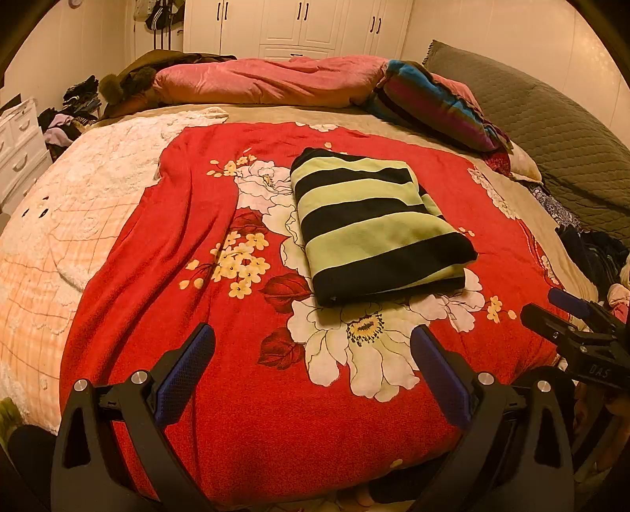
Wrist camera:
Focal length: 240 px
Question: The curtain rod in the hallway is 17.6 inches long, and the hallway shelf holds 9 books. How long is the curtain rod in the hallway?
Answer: The curtain rod is 17.6 inches long.

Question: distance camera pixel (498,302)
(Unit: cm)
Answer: 27.6 cm

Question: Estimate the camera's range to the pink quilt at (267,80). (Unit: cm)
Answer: 68.3 cm

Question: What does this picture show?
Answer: A robot's grippers are held over a bed covered with blankets, with a striped cloth item lying in the middle and white cabinets in the background.

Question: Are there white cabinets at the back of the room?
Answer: Yes, there are.

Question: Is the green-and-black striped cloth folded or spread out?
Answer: It is folded.

